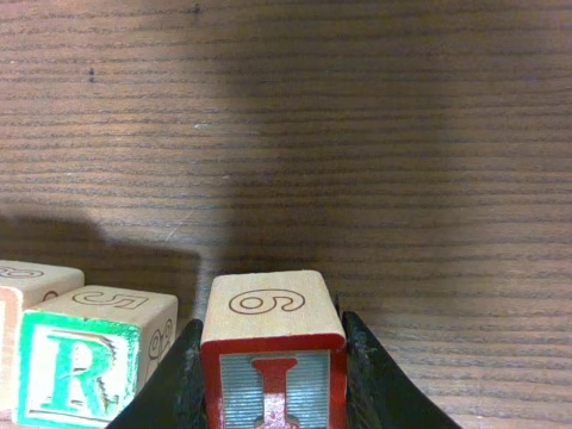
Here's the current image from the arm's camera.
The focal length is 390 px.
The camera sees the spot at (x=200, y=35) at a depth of 117 mm.
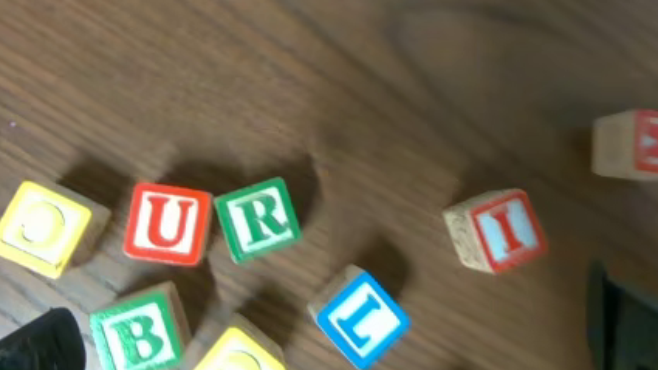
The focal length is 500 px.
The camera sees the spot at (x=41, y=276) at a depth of 226 mm.
